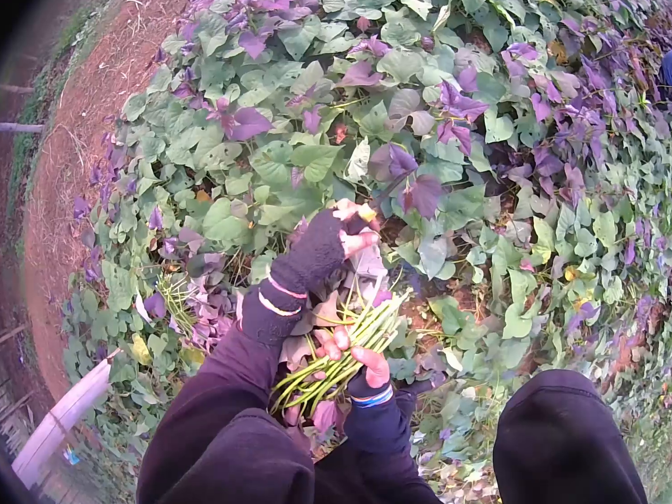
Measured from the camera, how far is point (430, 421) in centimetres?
93.7

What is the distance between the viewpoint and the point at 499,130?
2.148ft

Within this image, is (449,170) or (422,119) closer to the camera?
(422,119)

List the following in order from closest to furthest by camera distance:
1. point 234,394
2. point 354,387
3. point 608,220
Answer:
point 234,394
point 354,387
point 608,220

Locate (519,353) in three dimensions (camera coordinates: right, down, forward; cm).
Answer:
(61.4, 34.6, 74.5)

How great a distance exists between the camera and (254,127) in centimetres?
54.5

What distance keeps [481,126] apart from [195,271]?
1.004 m

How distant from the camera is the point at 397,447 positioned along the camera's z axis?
326 mm

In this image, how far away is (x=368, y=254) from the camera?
0.428 meters

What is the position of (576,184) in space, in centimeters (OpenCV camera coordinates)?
(78.8, -24.7, 64.7)

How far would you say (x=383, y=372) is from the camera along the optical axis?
13.43 inches

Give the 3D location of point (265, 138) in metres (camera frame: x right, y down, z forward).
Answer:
(-0.181, -0.278, 0.628)

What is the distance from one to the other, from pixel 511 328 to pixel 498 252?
0.255 m

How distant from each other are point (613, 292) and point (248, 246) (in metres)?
1.311

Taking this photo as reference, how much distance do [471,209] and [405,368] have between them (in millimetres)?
568

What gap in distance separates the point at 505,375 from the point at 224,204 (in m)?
0.950

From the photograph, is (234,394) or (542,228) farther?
(542,228)

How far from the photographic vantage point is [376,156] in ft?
1.853

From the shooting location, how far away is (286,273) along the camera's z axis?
332mm

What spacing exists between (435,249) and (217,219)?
1.947ft

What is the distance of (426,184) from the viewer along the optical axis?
55.7cm

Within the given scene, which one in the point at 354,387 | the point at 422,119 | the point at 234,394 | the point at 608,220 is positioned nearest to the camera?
the point at 234,394
